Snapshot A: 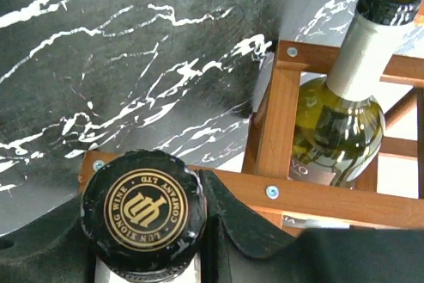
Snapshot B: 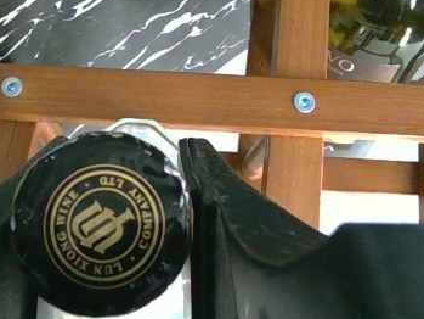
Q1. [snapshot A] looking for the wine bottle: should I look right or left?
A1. left

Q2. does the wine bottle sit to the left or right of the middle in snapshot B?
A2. left

